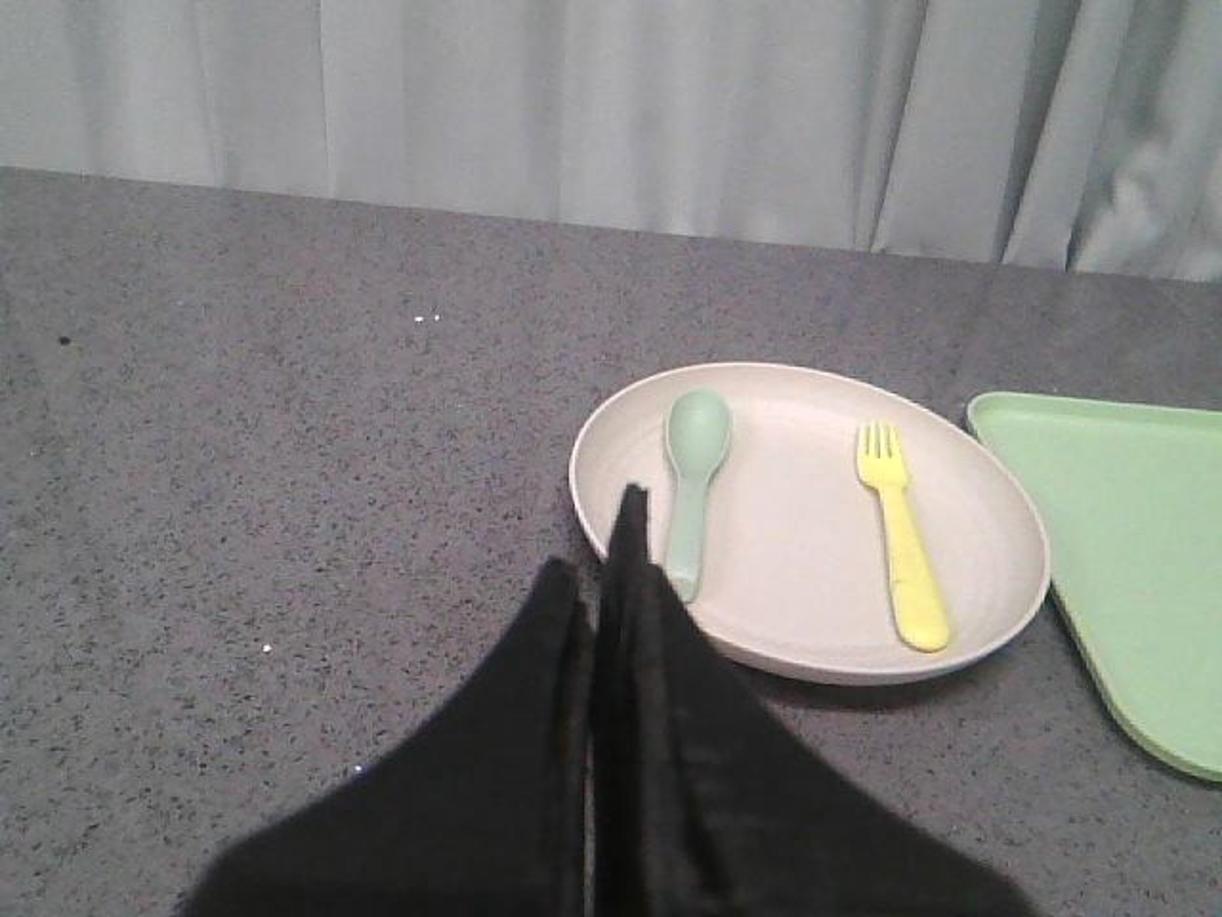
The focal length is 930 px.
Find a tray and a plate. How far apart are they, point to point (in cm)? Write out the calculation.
Tray: pixel (1121, 478), depth ≈ 52.3 cm
Plate: pixel (791, 600), depth ≈ 42.4 cm
Gap across the image ≈ 20.7 cm
Depth gap = 52.3 - 42.4 = 9.9 cm
Total distance = √(gap across the image² + depth gap²) = √(20.7² + 9.9²) = 22.9 cm
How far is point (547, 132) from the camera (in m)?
0.72
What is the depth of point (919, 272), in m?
0.74
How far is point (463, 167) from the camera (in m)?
0.73
